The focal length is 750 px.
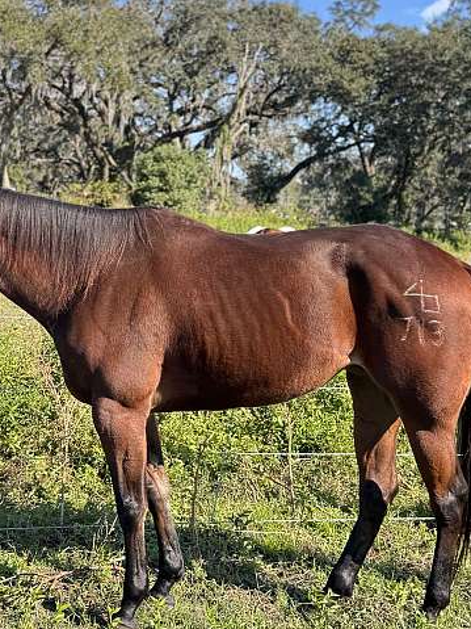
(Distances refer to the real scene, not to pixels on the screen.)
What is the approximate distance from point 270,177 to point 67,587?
39441mm

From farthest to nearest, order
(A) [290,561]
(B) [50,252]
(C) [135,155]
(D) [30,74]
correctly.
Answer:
(C) [135,155] > (D) [30,74] > (A) [290,561] > (B) [50,252]

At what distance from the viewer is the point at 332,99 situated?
37366 millimetres

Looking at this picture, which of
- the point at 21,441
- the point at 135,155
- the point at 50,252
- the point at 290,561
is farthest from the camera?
the point at 135,155

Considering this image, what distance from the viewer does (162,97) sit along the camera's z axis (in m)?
36.7

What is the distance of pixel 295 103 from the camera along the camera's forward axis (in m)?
39.3

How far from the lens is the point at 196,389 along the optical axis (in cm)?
346

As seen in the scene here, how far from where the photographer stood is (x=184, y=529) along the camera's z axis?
449 cm

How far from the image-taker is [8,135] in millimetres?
32087

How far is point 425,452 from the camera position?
3561mm

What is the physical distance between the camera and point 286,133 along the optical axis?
132ft

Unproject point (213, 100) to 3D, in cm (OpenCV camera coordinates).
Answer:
(-116, -1126, 3854)

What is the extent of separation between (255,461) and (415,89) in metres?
33.3

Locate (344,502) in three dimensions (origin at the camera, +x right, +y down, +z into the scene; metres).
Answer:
(0.69, 1.20, 5.00)

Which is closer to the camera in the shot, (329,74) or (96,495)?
(96,495)

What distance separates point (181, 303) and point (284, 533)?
72.6 inches

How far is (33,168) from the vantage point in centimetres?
3999

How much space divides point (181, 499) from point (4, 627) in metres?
1.64

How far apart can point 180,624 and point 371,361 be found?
1467 millimetres

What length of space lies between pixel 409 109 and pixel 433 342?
34196 millimetres

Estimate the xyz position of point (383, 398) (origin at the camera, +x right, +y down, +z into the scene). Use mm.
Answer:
(755, 423, 3952)

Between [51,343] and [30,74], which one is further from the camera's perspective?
[30,74]

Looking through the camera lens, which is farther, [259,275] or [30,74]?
[30,74]
